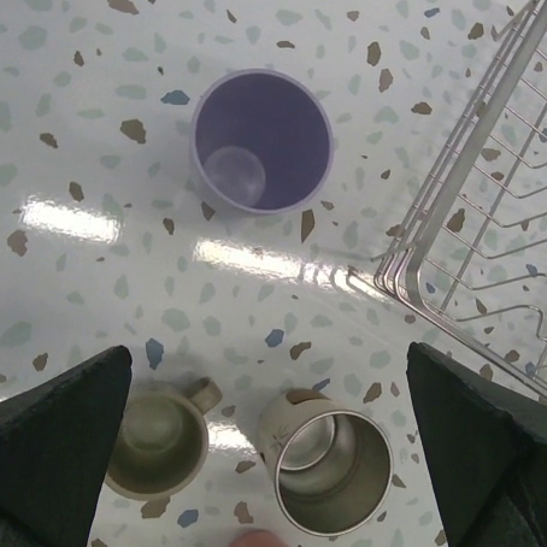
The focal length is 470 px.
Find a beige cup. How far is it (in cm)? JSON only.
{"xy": [160, 446], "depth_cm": 32.6}
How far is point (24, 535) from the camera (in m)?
0.09
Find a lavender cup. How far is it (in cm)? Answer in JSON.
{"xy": [262, 147], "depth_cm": 34.2}
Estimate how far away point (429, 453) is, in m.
0.13
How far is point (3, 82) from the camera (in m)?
0.31
